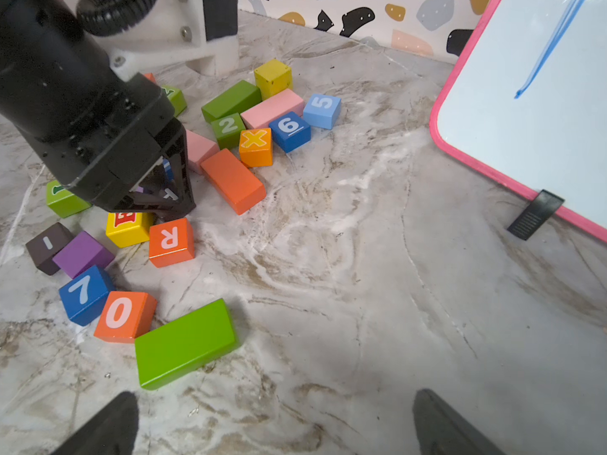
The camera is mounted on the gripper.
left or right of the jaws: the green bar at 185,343 Left.
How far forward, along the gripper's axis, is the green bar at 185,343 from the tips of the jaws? Around 6.6 centimetres.
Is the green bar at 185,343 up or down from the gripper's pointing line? Down.
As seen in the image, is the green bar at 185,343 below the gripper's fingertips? No.
